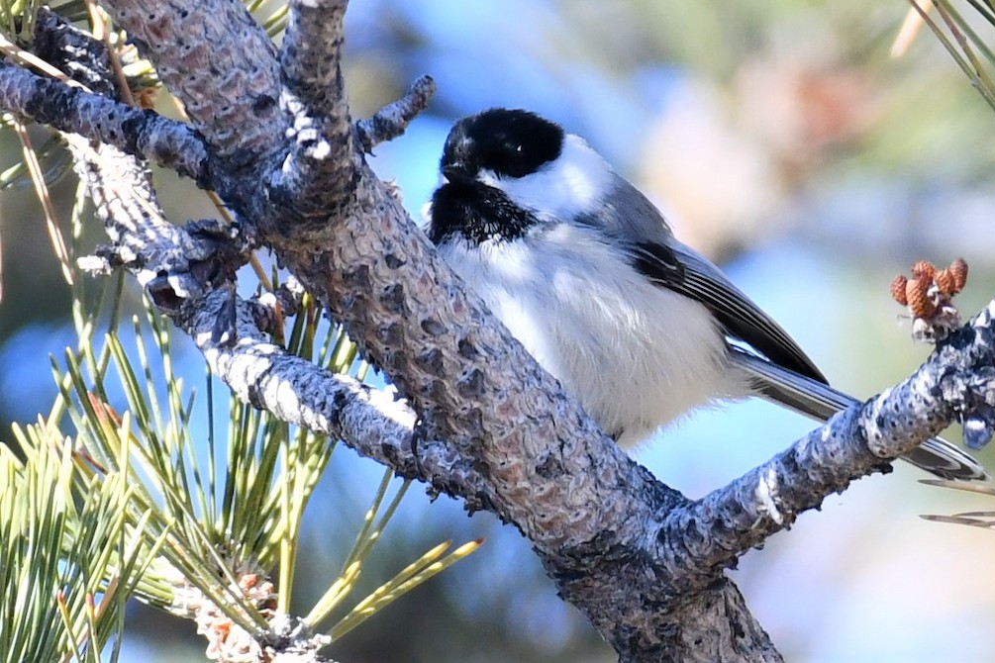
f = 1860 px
Length of the straight line joining the spot at pixel (425, 296) and the spot at pixel (861, 102)?
A: 6 in
B: 3 in
C: 11 in
Answer: A
Depth to the black-capped chickadee, please.
A: 28 in
B: 58 in
C: 14 in
D: 119 in
Answer: C
How far is the spot at pixel (383, 302) from where the picture was taken?
A: 5 in
B: 17 in
C: 9 in
D: 33 in
Answer: C
